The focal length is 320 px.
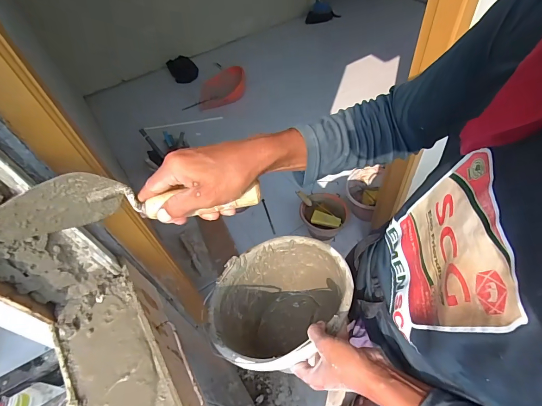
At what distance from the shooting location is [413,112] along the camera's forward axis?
36.1 cm

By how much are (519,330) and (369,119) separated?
0.932 ft

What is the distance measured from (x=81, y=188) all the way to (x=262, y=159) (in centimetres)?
20.5

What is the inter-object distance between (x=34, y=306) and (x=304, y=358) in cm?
37.5

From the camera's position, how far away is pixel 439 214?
29.2 centimetres

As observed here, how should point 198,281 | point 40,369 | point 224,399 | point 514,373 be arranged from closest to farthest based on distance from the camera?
point 514,373 → point 40,369 → point 224,399 → point 198,281

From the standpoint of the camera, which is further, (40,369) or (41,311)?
(40,369)

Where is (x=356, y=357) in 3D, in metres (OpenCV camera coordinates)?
(0.109, 0.195, 0.399)

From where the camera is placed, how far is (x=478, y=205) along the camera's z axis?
0.766 ft

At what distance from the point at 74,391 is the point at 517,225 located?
1.675ft

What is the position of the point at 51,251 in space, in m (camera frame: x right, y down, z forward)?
(-0.276, 0.061, 0.429)

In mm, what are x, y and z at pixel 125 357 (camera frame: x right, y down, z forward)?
(-191, 204, 441)

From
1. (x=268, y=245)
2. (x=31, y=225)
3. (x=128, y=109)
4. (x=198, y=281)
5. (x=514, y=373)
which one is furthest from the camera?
(x=128, y=109)

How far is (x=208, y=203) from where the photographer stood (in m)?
0.342

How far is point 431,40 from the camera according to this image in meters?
0.738

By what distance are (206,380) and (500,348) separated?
1.238m

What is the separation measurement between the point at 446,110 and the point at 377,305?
0.936ft

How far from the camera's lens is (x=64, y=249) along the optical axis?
17.55 inches

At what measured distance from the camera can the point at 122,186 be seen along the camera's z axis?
39.0 cm

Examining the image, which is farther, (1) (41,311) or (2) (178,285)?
(2) (178,285)

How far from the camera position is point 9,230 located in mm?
374

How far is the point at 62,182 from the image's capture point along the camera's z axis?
35.7 centimetres

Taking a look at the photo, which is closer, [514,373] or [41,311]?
[514,373]
